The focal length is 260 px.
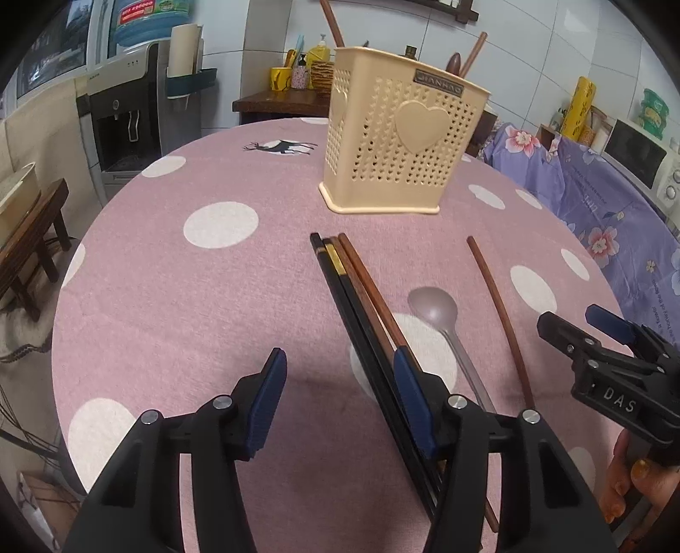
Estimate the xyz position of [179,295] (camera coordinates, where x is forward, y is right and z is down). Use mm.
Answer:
(155, -110, 7)

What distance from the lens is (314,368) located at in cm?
14.1

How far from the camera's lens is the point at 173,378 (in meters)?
0.12

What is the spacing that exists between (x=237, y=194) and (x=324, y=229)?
0.11 meters

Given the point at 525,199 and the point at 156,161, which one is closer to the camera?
the point at 156,161

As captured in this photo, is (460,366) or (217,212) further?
(217,212)

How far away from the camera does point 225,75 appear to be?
59.1 cm

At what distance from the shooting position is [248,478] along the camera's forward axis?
9.4cm

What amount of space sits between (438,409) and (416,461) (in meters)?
0.06

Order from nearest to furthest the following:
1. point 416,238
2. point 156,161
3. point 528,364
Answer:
point 528,364
point 416,238
point 156,161

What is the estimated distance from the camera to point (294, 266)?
0.19 meters

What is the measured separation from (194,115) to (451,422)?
1.02 meters

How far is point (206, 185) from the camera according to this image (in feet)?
0.82

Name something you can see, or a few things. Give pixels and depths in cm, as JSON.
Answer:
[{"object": "metal spoon", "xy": [437, 314], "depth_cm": 18.0}, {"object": "beige holder", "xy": [403, 141], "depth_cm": 19.6}]

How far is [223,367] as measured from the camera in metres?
0.13

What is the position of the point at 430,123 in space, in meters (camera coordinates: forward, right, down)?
(0.186, 0.078, -0.140)

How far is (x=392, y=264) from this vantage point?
0.681 ft

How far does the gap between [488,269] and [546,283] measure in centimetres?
10.2
